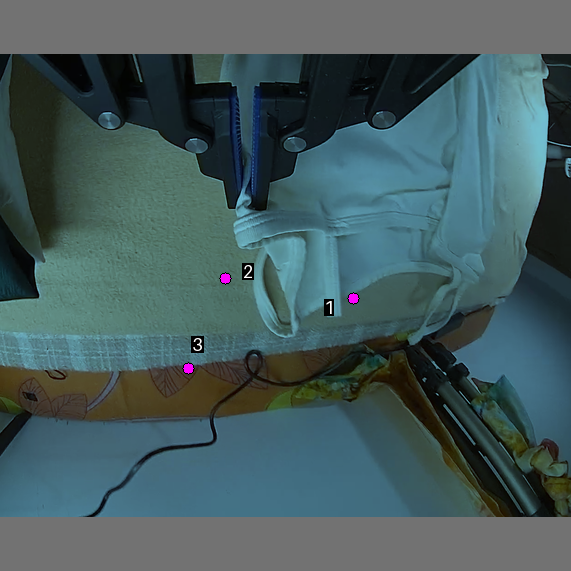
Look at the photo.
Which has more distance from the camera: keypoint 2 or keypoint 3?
keypoint 3
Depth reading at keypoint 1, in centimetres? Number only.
22.8
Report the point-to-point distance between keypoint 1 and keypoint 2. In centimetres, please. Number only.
10.9
